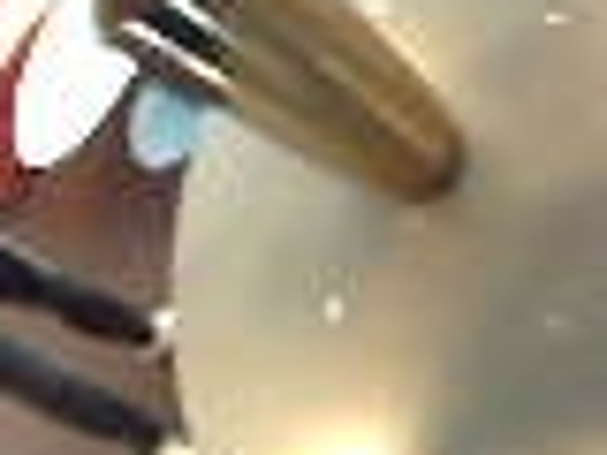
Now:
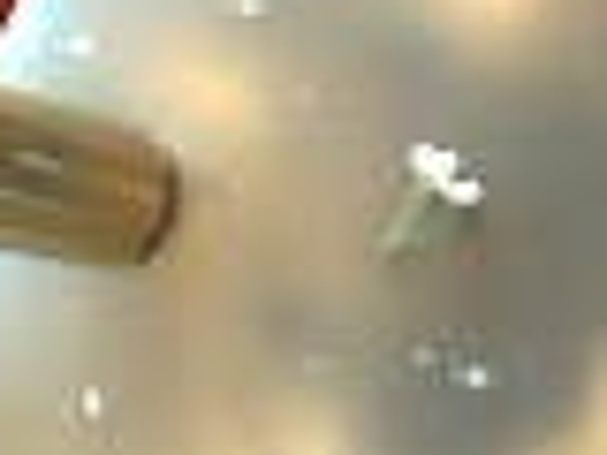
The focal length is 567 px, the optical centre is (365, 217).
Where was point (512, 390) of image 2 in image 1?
out of view
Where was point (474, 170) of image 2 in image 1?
out of view
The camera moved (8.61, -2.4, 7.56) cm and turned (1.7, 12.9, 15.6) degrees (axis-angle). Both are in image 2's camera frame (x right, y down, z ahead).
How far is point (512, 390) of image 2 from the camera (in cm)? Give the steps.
In image 1: out of view, so can't triangulate
Depth by eye ≈ 25.7 cm
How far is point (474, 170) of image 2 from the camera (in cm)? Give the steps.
In image 1: out of view, so can't triangulate
Depth by eye ≈ 28.7 cm
